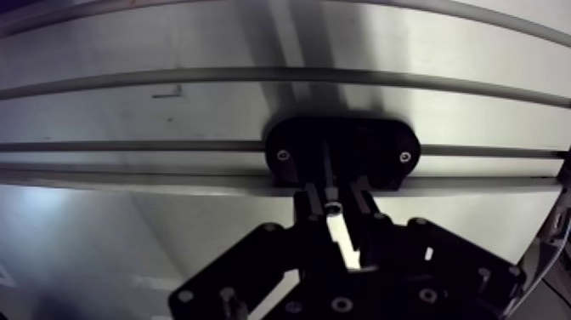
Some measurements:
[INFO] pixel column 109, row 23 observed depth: 0.17 m
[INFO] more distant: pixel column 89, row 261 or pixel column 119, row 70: pixel column 89, row 261
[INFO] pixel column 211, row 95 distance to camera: 0.20 m
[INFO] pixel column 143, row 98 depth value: 0.20 m
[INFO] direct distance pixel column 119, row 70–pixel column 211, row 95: 0.06 m
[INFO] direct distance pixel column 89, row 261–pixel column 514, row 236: 0.42 m
